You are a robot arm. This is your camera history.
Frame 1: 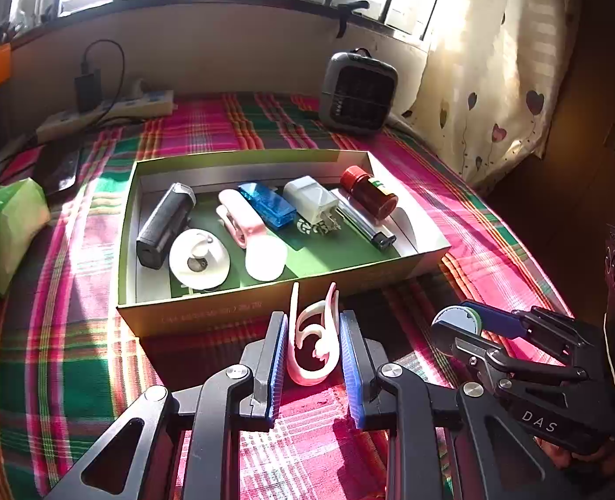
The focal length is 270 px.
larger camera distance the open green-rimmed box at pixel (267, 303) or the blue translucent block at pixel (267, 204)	The blue translucent block
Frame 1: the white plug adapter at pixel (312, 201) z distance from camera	22.3 cm
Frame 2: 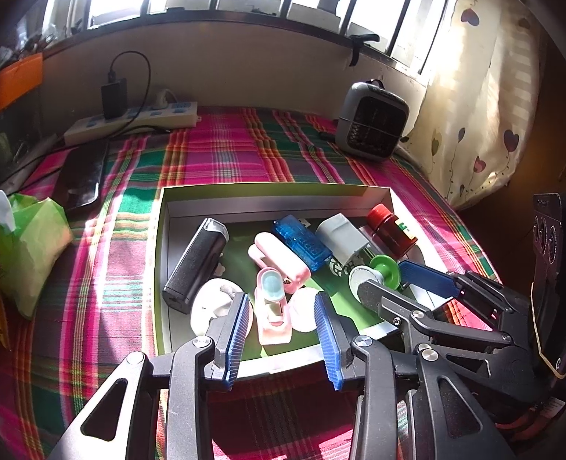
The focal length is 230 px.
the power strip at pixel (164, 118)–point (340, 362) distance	38.2 cm
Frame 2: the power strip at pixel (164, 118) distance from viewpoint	29.4 cm
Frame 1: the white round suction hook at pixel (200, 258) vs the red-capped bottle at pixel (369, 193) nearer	The white round suction hook
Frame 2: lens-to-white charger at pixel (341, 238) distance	18.9 cm
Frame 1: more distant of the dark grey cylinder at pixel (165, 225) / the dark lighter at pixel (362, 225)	The dark lighter
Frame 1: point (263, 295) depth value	14.6 cm
